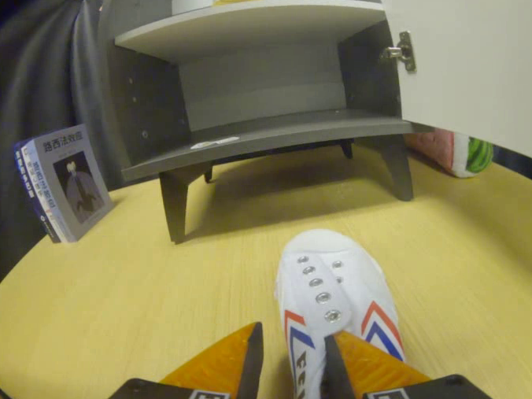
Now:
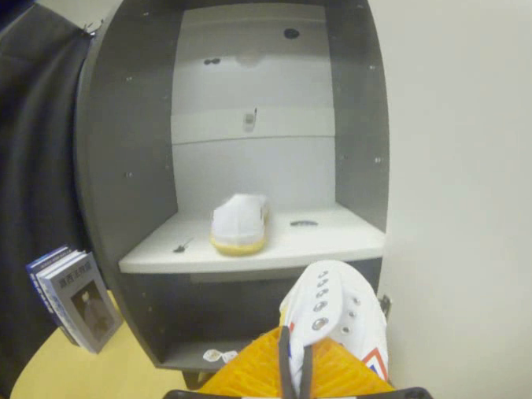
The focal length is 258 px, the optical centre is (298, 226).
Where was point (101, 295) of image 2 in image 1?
[90, 171]
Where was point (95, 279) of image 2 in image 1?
[86, 153]
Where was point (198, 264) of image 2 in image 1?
[197, 15]
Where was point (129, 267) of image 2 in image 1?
[126, 40]
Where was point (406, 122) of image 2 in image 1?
out of view
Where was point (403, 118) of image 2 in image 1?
out of view
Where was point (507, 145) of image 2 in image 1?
out of view
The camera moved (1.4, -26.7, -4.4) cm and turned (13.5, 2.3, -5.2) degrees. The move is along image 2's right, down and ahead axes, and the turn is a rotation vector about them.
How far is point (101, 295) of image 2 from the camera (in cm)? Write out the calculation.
Match in image 1: (90, 171)
Lens distortion: too large to triangulate
Estimated depth: about 46.1 cm
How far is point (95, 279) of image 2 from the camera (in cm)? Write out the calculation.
Match in image 1: (86, 153)
Lens distortion: too large to triangulate
Estimated depth: about 44.8 cm
